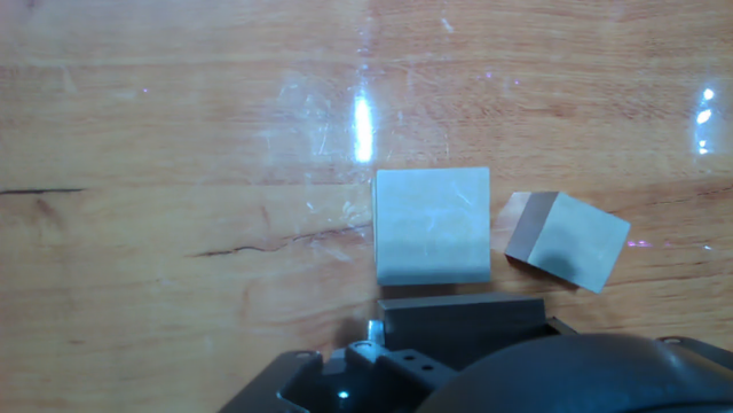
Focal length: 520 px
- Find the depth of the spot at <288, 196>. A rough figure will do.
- Roughly 17 inches.
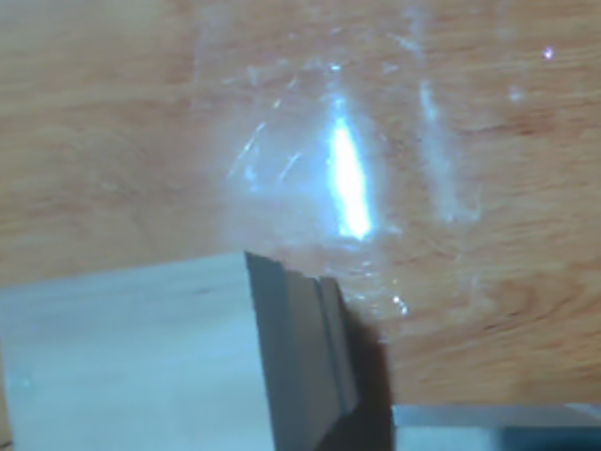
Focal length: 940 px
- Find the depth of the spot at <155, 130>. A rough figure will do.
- Roughly 18 inches.
